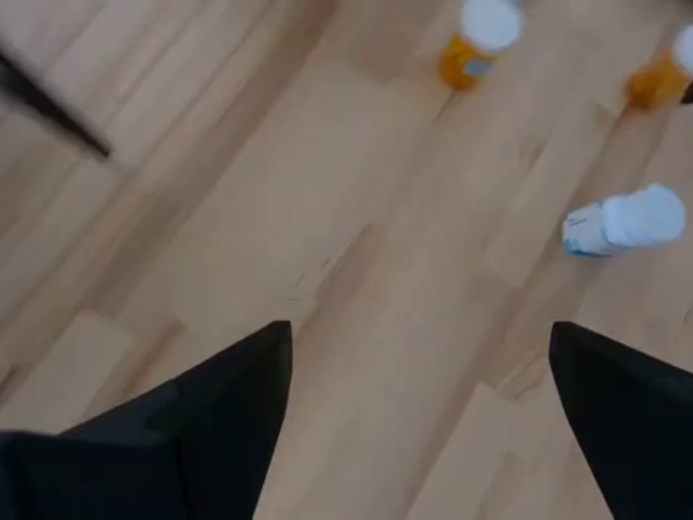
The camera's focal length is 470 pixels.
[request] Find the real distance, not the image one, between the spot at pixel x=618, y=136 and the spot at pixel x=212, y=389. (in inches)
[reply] 17.5
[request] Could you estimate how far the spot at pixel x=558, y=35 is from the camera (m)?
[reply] 0.410
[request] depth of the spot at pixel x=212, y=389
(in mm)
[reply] 72
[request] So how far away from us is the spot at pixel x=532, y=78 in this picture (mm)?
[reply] 400
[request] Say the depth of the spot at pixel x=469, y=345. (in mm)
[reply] 359
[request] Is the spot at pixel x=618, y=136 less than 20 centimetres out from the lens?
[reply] no
